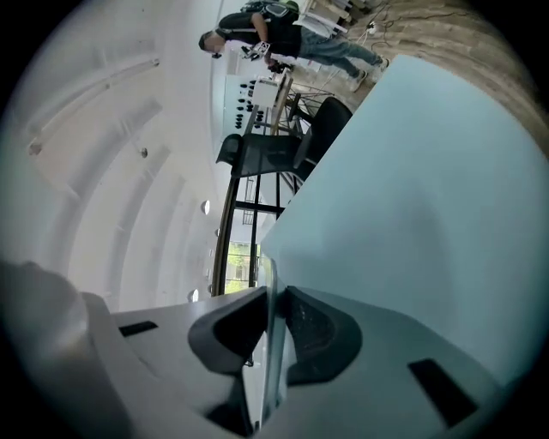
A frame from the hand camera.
- How much distance lies between the point at column 348, row 276 and the point at column 295, row 165, point to point?
a. 1.2 m
b. 0.4 m
c. 0.7 m
- c.
- Depth to the point at column 295, row 165, please.
a. 0.7 m
b. 1.7 m
c. 1.1 m
- a.
- Camera-to-point at column 348, row 276 range?
a. 0.2 m
b. 0.1 m
c. 0.4 m
d. 0.3 m
- b.
- What's the depth to the point at column 168, row 173?
a. 3.2 m
b. 2.2 m
c. 4.7 m
- a.
- Is distance camera to the point at column 170, row 171 smaller than 8 m?
a. No
b. Yes
- b.
